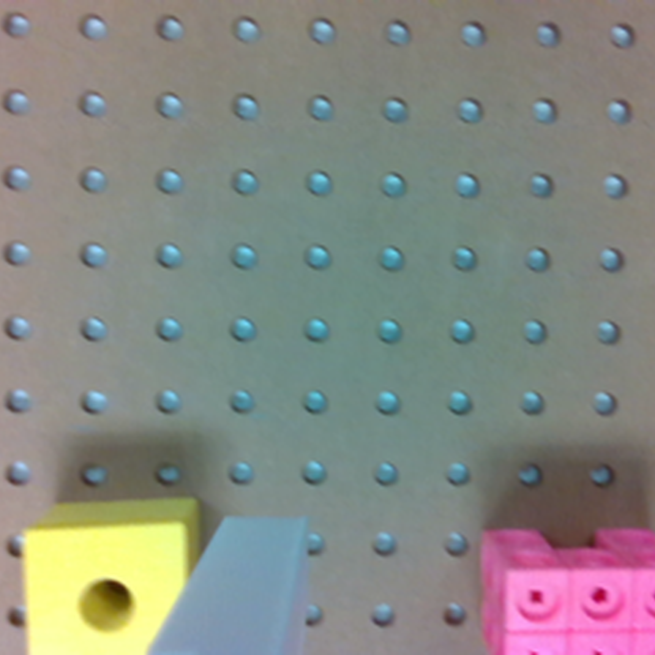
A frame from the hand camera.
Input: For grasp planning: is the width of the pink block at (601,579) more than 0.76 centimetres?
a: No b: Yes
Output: b
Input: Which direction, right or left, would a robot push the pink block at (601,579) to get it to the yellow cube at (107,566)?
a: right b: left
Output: b
